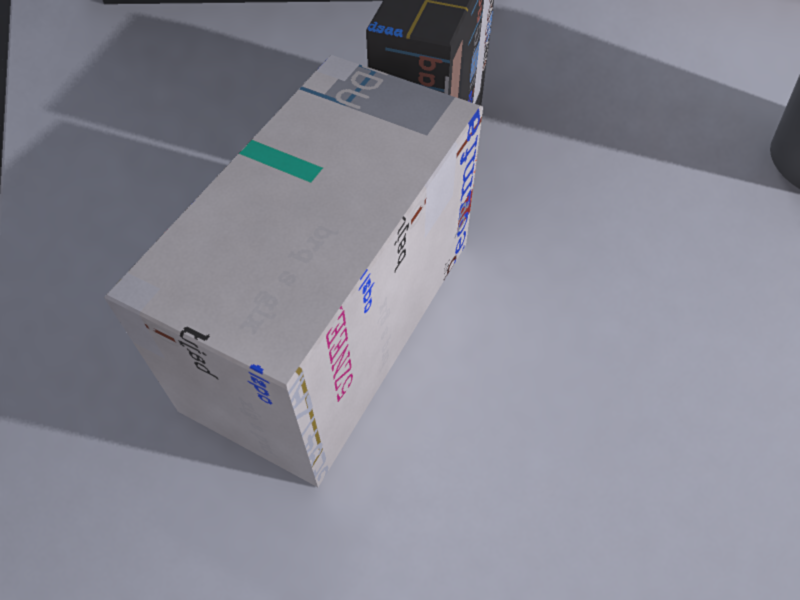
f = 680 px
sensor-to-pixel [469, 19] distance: 25.0 cm
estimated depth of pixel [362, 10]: 38.9 cm
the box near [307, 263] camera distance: 19.3 cm
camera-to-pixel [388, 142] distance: 22.0 cm
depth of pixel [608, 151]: 32.5 cm
